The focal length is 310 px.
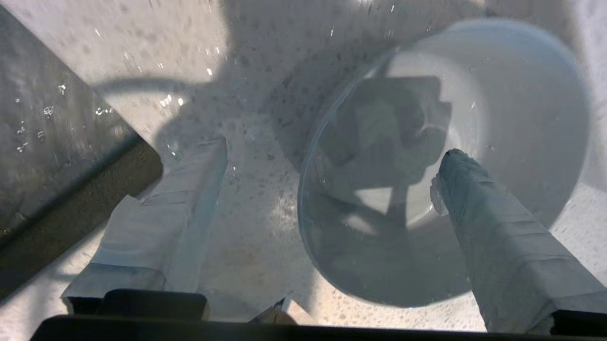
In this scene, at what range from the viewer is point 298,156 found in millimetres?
159

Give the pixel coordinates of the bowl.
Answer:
(473,141)

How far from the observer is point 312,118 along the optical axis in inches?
6.01

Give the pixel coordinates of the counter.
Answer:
(256, 227)

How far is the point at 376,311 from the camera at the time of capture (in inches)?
8.15
